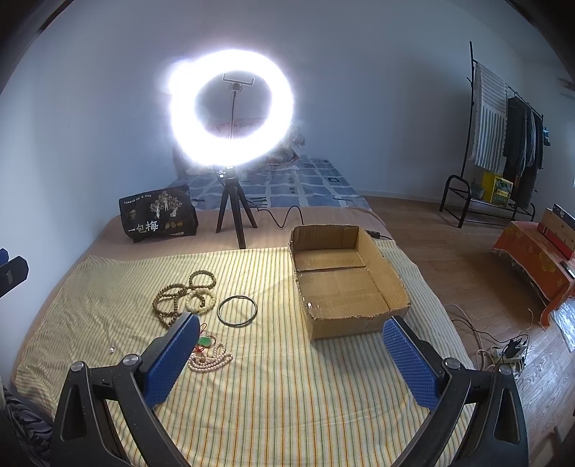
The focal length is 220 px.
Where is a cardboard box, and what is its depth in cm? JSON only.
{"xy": [350, 289], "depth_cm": 41.6}
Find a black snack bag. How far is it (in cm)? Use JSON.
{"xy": [166, 211], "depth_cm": 54.9}
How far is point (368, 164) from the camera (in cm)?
174.2
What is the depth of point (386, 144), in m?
1.63
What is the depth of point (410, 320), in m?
0.35
